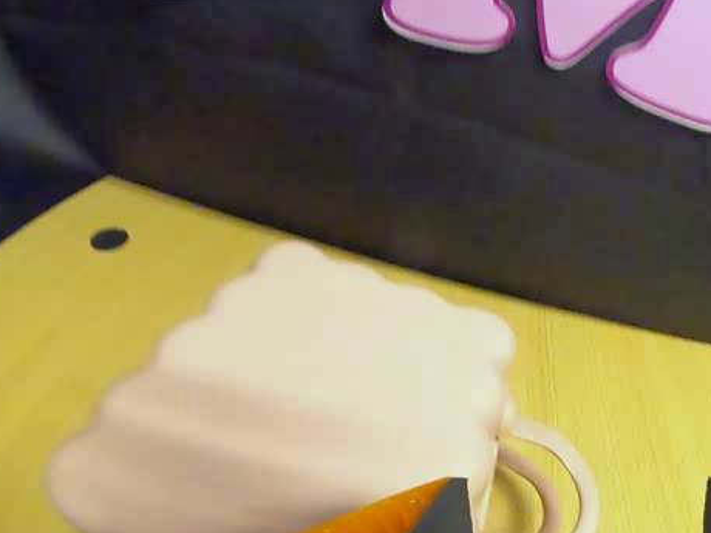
In camera coordinates, the point at column 690, row 379 has a depth of 50 centimeters.
distance from the point at column 581, row 34 to the point at column 439, row 57 is roughly 12 centimeters
From the lens, the point at column 439, row 57 is about 38 centimeters away.
From where the picture was taken, the point at column 609, row 139 is about 39 centimeters away.
Between the point at column 676, row 240 and the point at column 710, row 95, the more distant from the lens is the point at column 676, row 240.
As far as I can tell, the point at column 581, row 34 is 33 centimeters from the camera.
The camera sees the point at column 444, row 16 at a depth of 36 centimeters.
The point at column 609, row 139 and the point at column 676, row 240 sit about 16 centimeters from each other.
